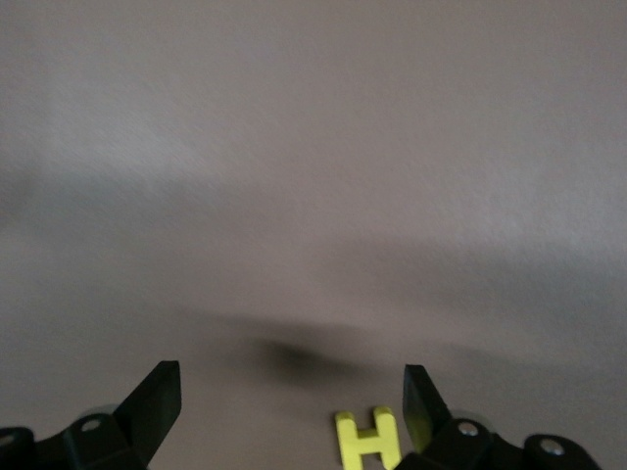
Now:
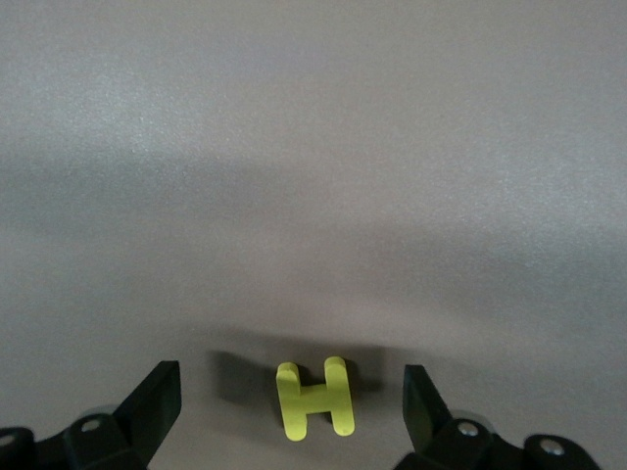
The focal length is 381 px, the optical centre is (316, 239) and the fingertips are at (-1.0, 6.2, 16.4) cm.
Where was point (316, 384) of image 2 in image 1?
[368, 429]
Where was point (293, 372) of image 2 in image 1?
[351, 420]
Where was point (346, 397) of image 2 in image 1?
[393, 439]
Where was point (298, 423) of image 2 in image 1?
[355, 462]
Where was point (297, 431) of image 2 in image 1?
[354, 468]
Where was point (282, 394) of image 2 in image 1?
[342, 439]
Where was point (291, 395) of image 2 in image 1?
[349, 438]
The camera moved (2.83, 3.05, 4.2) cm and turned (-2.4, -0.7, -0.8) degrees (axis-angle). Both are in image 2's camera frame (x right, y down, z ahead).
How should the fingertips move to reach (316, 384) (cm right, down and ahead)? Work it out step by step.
Match in image 1: (368, 429)
Lens distortion: small
Without the rotation = (368, 429) rotated by (2.4, 0.7, 0.8) degrees = (369, 410)
Parallax in x = 369 - 316 = 53 px
Pixels from centre = 369 - 316 = 53 px
Depth = (focal length * move right - pixels from centre * move ahead) / parallax = (381 * 2.83 - 53 * 4.2) / 53 = (1078.23 - 222.6) / 53 = 855.63 / 53 = 16.1 cm
Right of the camera = (x - centre x) * depth / focal length = (316 - 316) * 16.1 / 381 = 0.0 cm
Down from the camera = (y - centre y) * depth / focal length = (384 - 239) * 16.1 / 381 = 6.1 cm
Offset = (right, down, depth) - fingertips = (0.0, 6.1, 16.1) - (-1.0, 6.2, 16.4) = (1.0, -0.1, -0.3) cm
Between the fingers? yes
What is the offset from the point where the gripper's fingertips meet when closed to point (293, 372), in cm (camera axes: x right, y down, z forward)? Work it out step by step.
Match in image 1: (351, 420)
Lens distortion: small
Without the rotation = (351, 420) rotated by (2.4, 0.7, 0.8) degrees = (353, 401)
Parallax in x = 353 - 293 = 60 px
Pixels from centre = 353 - 316 = 37 px
Depth = (focal length * move right - pixels from centre * move ahead) / parallax = (381 * 2.83 - 37 * 4.2) / 60 = (1078.23 - 155.4) / 60 = 922.83 / 60 = 15.4 cm
Right of the camera = (x - centre x) * depth / focal length = (293 - 316) * 15.4 / 381 = -0.9 cm
Down from the camera = (y - centre y) * depth / focal length = (372 - 239) * 15.4 / 381 = 5.4 cm
Offset = (right, down, depth) - fingertips = (-0.9, 5.4, 15.4) - (-1.0, 6.2, 16.4) = (0.1, -0.8, -1.0) cm
Between the fingers? yes
